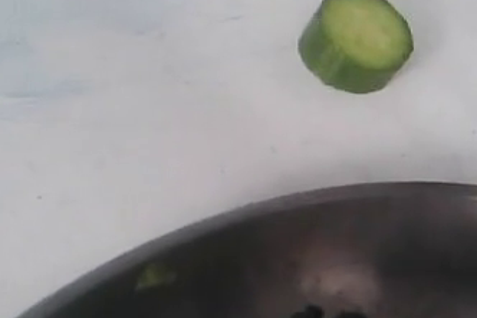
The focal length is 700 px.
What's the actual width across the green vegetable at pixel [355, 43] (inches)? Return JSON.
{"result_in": 1.0}
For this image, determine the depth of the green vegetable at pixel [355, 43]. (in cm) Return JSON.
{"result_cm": 18.0}
